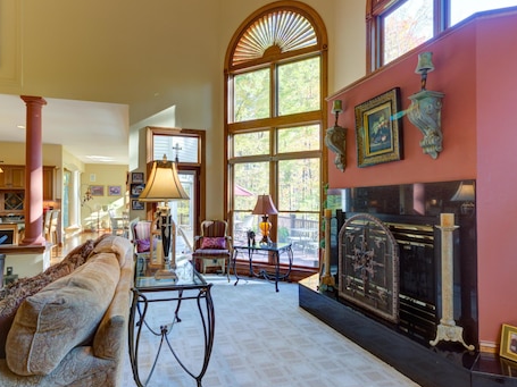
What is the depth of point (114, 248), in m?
2.891
